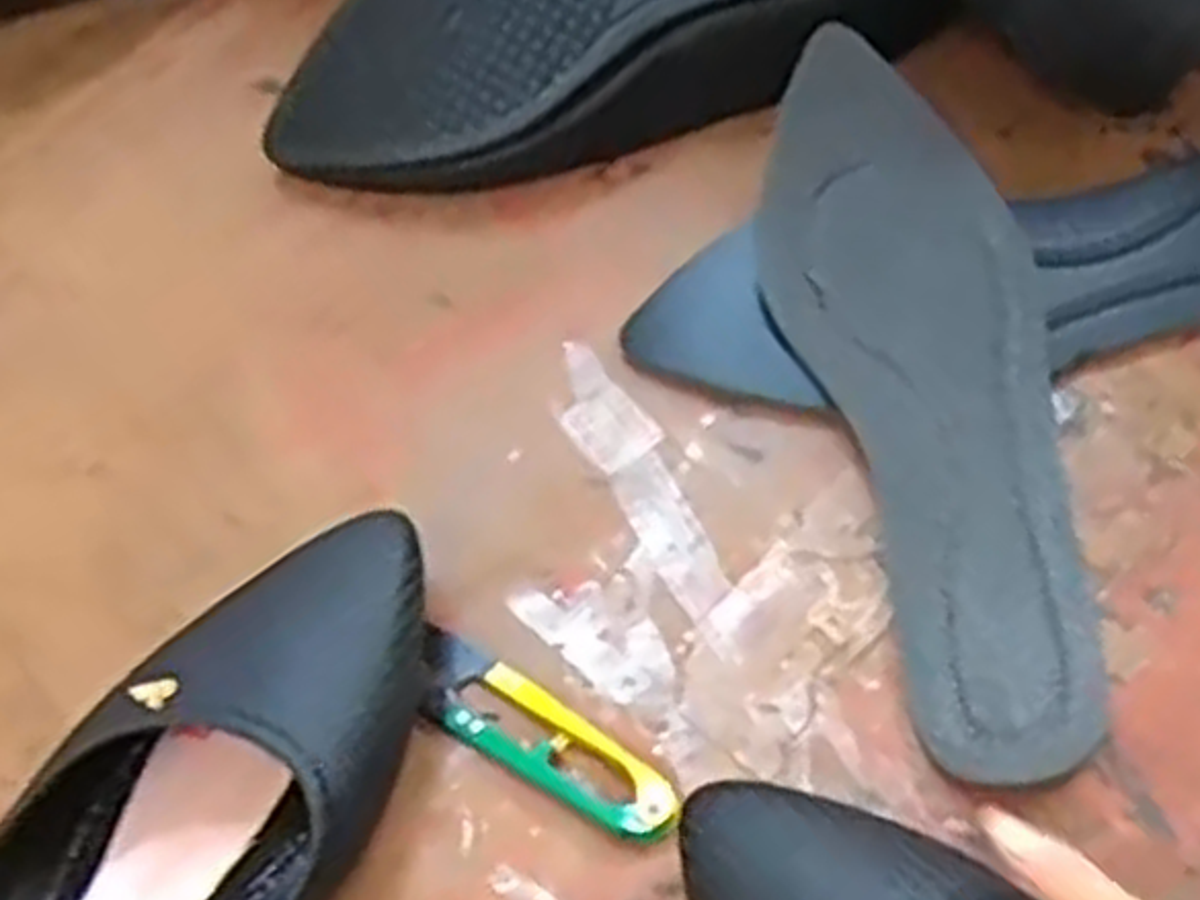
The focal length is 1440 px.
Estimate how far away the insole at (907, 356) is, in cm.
41.9
